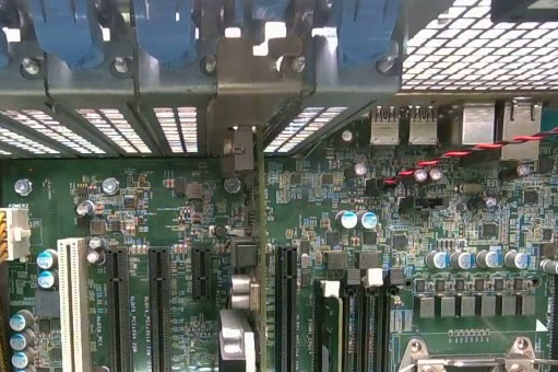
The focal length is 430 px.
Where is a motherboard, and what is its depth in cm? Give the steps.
Position in the image: (410, 288)
Edges: (9, 272), (552, 311)
Size in pixels = √((552 − 9)² + (311 − 272)²) = 544 px
Actual size ≈ 27.5 cm
Distance from the camera = focal length × actual size ÷ size in pixels = 430 × 27.5 ÷ 544 = 21.7 cm
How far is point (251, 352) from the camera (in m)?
0.138
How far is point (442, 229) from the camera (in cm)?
21.3
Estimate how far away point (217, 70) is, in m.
0.098
